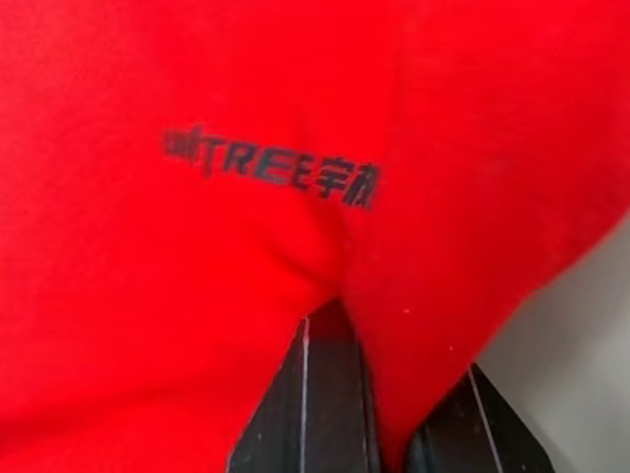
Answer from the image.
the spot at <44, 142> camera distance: 14.4 cm
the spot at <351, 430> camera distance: 6.1 cm
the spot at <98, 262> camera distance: 12.7 cm
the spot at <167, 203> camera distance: 11.8 cm
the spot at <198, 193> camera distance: 11.4 cm
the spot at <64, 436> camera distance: 12.4 cm
